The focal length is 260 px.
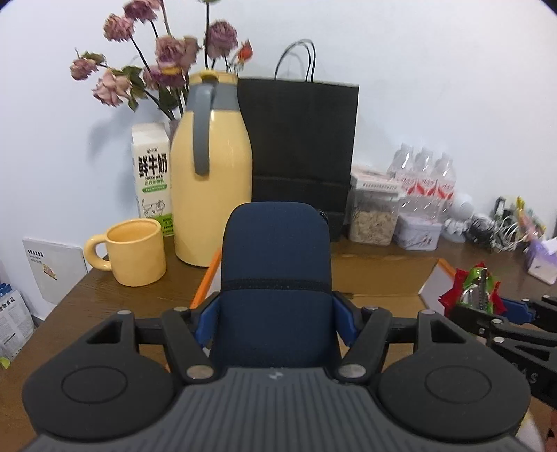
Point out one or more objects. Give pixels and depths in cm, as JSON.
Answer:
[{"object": "ornament", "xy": [473, 292], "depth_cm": 15.6}, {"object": "milk carton", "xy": [151, 174], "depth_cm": 45.1}, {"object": "black paper bag", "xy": [299, 153], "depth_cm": 49.2}, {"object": "yellow mug", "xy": [134, 257], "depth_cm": 33.6}, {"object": "dark blue zippered pouch", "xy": [277, 264], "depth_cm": 14.1}, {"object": "yellow jug", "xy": [212, 195], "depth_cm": 37.6}]

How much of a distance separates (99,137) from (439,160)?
941 millimetres

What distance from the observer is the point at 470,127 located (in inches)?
21.03

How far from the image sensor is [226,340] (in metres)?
0.123

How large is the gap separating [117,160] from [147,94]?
28.6 centimetres

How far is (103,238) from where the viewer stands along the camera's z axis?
33.9cm

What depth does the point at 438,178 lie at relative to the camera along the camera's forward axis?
1.851 ft

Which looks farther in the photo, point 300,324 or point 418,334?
point 300,324

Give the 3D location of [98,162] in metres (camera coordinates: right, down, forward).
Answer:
(-0.520, -0.203, 0.609)

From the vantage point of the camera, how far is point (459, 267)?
46.8 cm

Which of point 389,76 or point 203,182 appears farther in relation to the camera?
point 389,76

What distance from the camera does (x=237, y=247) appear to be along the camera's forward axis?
150 mm

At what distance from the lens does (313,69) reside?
509mm

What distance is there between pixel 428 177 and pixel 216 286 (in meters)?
0.568

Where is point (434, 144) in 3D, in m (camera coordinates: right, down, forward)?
(0.417, -0.233, 0.566)

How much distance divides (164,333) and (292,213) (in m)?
0.107

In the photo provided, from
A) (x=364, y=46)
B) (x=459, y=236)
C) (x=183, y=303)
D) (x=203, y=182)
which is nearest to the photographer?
(x=183, y=303)

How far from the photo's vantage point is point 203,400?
0.048 metres
